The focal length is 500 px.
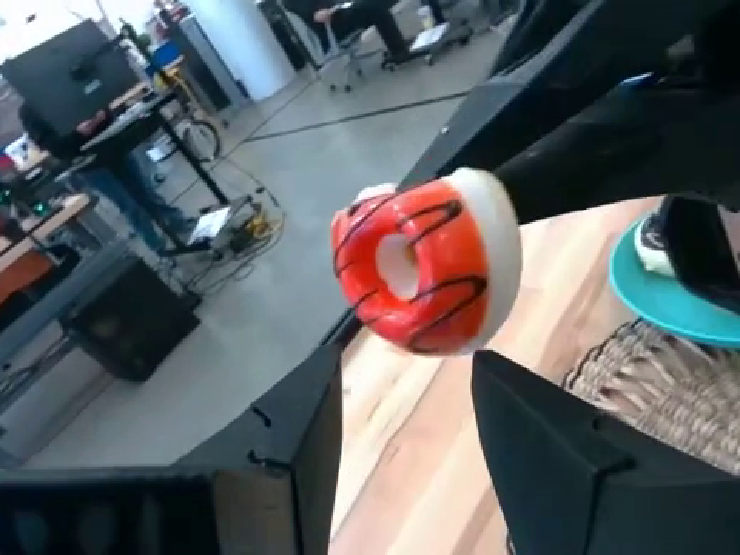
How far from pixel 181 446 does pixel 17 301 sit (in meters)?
1.611

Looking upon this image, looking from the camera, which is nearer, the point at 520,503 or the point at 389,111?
the point at 520,503

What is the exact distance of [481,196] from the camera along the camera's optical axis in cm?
9.4

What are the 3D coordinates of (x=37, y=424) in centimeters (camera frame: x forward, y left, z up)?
(286.6, 193.8, -85.9)

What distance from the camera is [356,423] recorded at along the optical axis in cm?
47.7

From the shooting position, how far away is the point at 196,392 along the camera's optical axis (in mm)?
2339

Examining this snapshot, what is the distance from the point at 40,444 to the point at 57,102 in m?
1.840

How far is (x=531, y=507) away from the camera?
79mm

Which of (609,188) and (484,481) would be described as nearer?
(609,188)

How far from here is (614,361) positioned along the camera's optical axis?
387mm

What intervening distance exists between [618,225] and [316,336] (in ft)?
5.912

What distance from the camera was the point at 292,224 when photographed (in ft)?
10.625

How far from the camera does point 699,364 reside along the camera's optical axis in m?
0.353

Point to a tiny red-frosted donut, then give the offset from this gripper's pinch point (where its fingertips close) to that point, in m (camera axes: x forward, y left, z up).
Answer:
(427,265), offset (-0.015, -0.001, 0.022)

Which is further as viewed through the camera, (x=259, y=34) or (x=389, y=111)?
(x=259, y=34)

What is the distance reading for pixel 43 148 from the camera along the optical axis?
2.721m

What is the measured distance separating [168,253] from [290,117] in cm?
211.6

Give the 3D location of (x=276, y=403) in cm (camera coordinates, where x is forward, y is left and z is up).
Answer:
(7.7, 1.4, -1.9)
